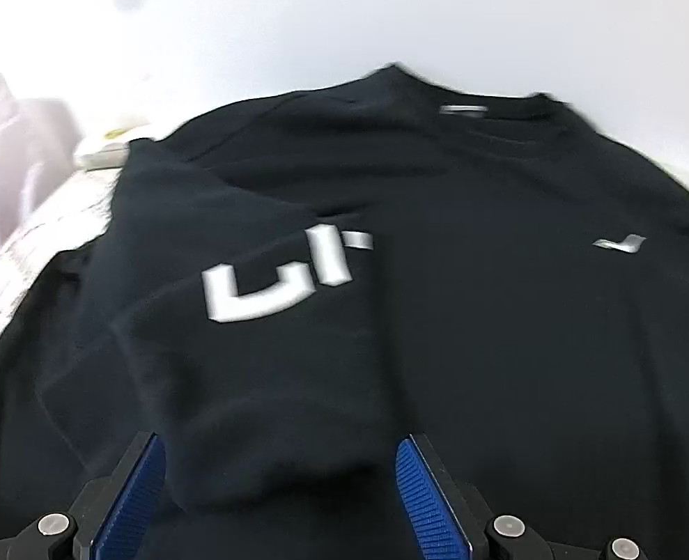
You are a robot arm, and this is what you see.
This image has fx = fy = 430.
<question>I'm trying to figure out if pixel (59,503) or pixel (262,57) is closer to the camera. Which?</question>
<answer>For pixel (59,503) versus pixel (262,57), closer to the camera is pixel (59,503).</answer>
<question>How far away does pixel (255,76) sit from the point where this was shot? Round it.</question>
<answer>The estimated depth of pixel (255,76) from the camera is 44 cm.</answer>
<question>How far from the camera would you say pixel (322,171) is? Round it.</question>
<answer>The z-distance from the camera to pixel (322,171) is 41 cm.</answer>
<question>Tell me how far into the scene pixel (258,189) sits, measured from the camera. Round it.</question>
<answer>The estimated depth of pixel (258,189) from the camera is 39 cm.</answer>
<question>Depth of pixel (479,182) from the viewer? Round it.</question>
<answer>Pixel (479,182) appears at a camera distance of 40 cm.</answer>
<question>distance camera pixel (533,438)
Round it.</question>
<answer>Pixel (533,438) sits 22 cm from the camera.</answer>
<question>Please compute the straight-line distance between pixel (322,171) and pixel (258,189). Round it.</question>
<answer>The distance of pixel (322,171) from pixel (258,189) is about 7 cm.</answer>
